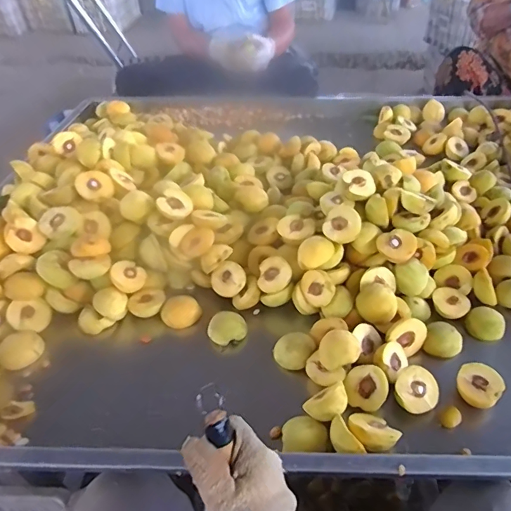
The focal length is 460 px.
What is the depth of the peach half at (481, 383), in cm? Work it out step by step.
Edge pixels: (456, 386), (505, 386)
Real size ~ 6.8 cm
Size in pixels = 505 - 456 = 49 px
Distance from the camera = focal length * real size / size in pixels = 460 * 6.8 / 49 = 63.8 cm
